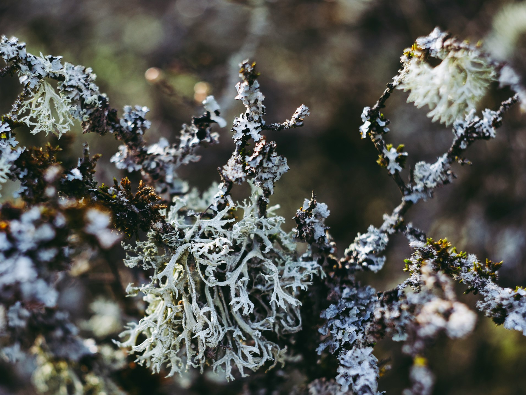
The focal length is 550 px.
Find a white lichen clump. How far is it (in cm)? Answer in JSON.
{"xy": [219, 290], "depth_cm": 14.3}
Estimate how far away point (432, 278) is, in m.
0.136
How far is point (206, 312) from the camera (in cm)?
14.3
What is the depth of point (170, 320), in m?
0.141
